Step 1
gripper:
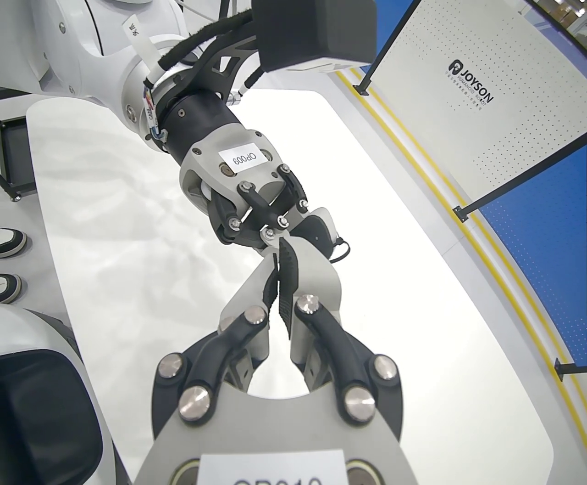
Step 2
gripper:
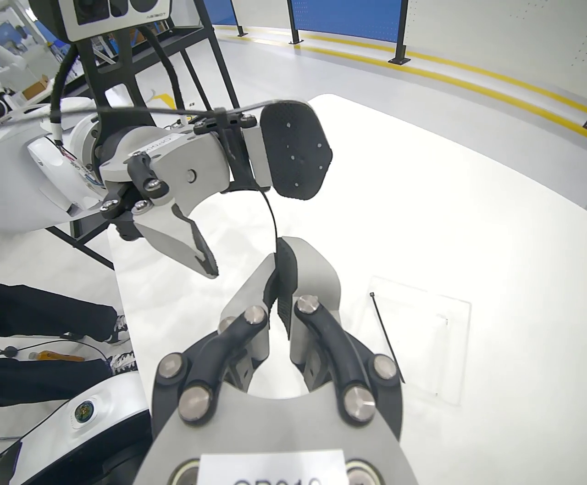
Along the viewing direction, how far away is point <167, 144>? Approximately 135 millimeters
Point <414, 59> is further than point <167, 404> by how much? Approximately 1530 millimeters
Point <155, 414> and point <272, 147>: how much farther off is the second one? Approximately 74 millimeters
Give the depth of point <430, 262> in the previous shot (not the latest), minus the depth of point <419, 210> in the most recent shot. 129 millimeters
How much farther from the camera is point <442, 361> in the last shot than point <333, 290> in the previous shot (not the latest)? 123 millimeters
